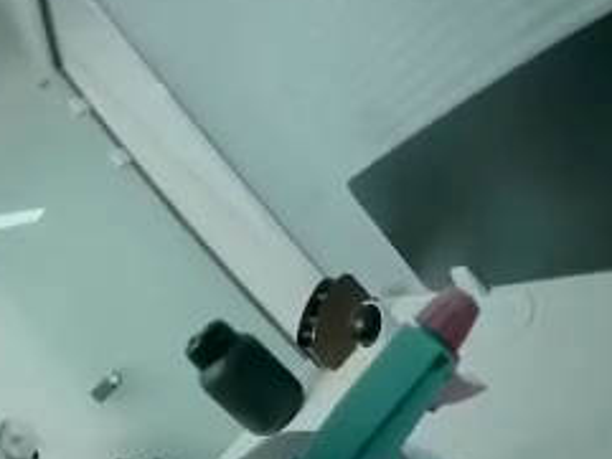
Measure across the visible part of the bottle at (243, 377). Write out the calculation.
Physical size ≈ 12.4 cm
Edges: (218, 403), (268, 353)
Size in pixels = √((268 − 218)² + (403 − 353)²) = 71 px
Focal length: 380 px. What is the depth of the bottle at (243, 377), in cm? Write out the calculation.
Depth = focal length × physical size / size in pixels = 380 × 12.4 / 71 = 66.4 cm
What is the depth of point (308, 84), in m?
0.55
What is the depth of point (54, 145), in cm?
136.1
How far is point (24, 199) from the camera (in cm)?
131.5
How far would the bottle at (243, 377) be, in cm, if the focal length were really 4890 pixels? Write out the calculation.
Depth = focal length × physical size / size in pixels = 4890 × 12.4 / 71 = 854.0 cm
